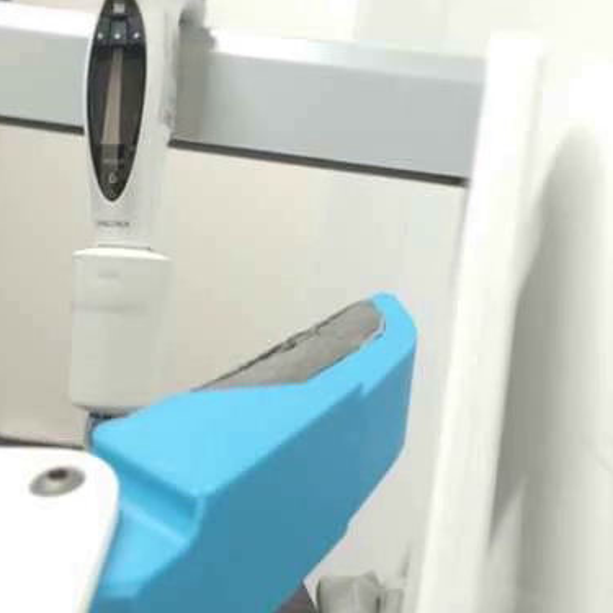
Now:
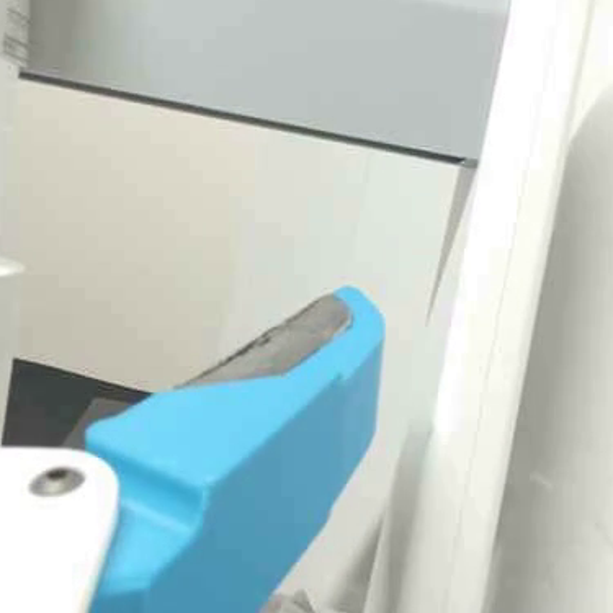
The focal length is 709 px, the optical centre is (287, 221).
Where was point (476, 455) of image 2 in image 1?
[482, 375]
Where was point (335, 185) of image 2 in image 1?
[384, 236]
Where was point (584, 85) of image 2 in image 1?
[553, 133]
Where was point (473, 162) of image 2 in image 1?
[469, 181]
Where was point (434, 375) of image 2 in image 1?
[450, 325]
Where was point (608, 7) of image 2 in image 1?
[564, 78]
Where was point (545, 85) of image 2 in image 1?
[511, 126]
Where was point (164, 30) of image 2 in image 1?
[258, 107]
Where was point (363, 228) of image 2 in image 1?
[407, 264]
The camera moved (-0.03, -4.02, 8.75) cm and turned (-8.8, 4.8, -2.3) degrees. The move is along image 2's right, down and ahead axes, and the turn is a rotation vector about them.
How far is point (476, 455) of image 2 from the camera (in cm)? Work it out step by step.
Same point in image 1: (482, 375)
Lens distortion: small
Corrected for the turn = (482, 375) rotated by (8.8, -4.8, 2.3) degrees = (412, 268)
Parallax in y = 268 - 455 = -187 px
Pixels from centre = 268 - 221 = 47 px
Depth = (focal length * move down - pixels from centre * move ahead) / parallax = (709 * (-4.02) - 47 * 8.75) / (-187) = (-2850.18 - 411.25) / (-187) = -3261.43 / (-187) = 17.4 cm
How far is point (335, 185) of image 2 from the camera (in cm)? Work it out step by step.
Same point in image 1: (384, 236)
Lens distortion: small
Corrected for the turn = (384, 236) rotated by (8.8, -4.8, 2.3) degrees = (326, 130)
Parallax in y = 130 - 185 = -55 px
Pixels from centre = 130 - 221 = -91 px
Depth = (focal length * move down - pixels from centre * move ahead) / parallax = (709 * (-4.02) - (-91) * 8.75) / (-55) = (-2850.18 - (-796.25)) / (-55) = -2053.93 / (-55) = 37.3 cm
